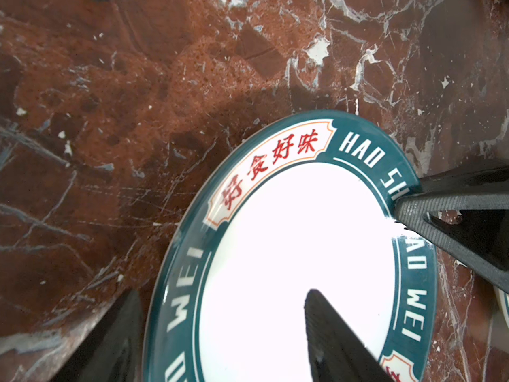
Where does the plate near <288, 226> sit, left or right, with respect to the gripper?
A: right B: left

A

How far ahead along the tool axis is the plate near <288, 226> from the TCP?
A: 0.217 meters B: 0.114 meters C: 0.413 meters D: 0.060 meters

D

